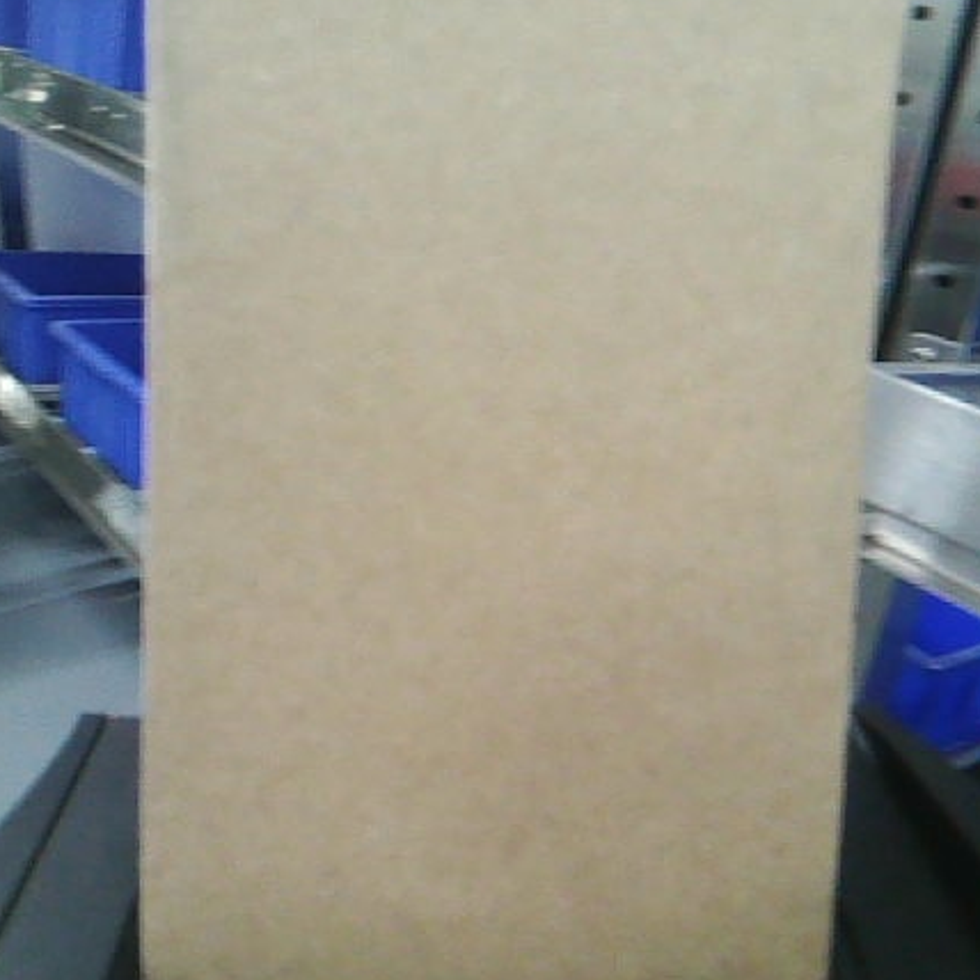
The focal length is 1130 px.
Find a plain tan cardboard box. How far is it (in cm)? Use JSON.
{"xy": [516, 236], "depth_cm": 7.0}
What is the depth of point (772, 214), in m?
0.07
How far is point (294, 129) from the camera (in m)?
0.07
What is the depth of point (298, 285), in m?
0.07
